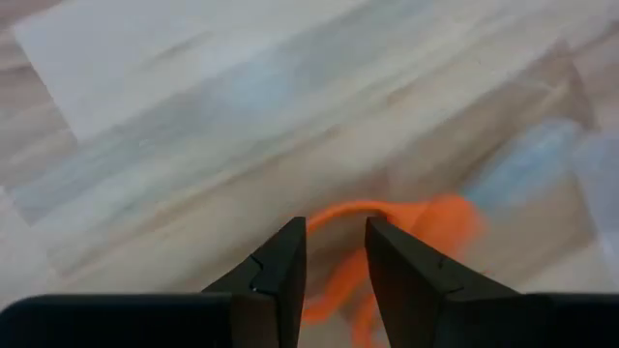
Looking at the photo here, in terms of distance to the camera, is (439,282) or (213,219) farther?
(213,219)

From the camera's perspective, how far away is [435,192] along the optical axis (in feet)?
0.413

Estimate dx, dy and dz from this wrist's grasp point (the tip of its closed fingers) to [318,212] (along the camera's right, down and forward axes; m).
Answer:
(-0.007, -0.006, 0.011)

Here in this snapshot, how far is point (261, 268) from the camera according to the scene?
0.221 feet

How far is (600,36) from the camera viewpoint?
5.09 inches

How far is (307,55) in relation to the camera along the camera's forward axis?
0.379 ft

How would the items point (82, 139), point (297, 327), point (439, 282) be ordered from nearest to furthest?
point (439, 282), point (297, 327), point (82, 139)

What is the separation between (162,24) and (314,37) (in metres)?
0.054

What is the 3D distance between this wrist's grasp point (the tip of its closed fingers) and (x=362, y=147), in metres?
0.034

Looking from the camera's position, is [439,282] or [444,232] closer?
[439,282]

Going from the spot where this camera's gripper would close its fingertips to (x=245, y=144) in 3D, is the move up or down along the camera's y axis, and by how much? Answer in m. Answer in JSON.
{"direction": "up", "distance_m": 0.031}

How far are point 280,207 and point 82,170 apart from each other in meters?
0.071

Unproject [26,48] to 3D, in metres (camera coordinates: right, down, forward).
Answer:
(-0.096, -0.043, 0.105)

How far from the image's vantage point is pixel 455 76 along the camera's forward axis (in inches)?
4.85

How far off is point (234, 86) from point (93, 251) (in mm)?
79

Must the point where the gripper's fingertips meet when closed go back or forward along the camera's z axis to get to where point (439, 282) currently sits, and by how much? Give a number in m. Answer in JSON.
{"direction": "back", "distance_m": 0.048}

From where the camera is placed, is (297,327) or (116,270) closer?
(297,327)

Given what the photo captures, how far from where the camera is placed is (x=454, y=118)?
4.90 inches

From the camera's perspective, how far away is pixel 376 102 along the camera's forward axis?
12.0cm

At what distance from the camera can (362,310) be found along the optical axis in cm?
12.0

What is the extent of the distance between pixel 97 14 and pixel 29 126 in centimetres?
4.5

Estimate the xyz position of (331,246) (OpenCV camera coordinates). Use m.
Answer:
(0.007, 0.026, 0.118)

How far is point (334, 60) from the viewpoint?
117mm

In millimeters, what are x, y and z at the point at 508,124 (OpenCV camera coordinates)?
(81, -22, 127)

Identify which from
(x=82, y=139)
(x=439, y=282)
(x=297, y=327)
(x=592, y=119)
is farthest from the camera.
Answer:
(x=592, y=119)

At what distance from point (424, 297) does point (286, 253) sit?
0.032m
